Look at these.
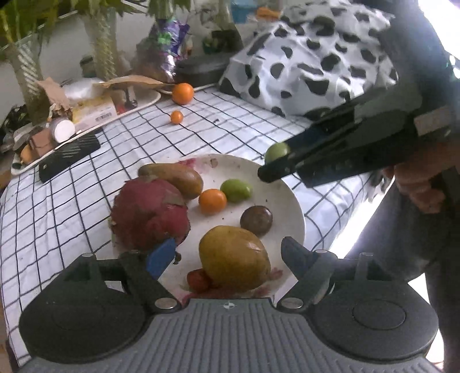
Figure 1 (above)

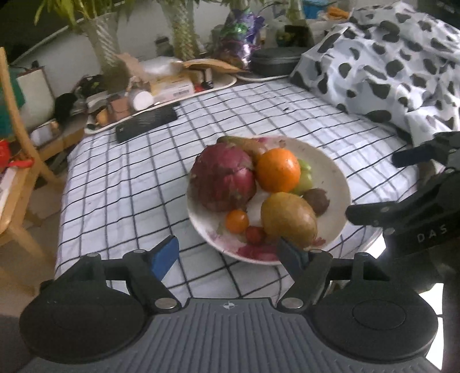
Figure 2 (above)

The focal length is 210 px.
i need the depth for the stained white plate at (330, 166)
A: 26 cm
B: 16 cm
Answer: A
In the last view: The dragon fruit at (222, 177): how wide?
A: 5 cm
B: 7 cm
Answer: B
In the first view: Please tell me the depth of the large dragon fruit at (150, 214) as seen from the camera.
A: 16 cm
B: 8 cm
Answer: A
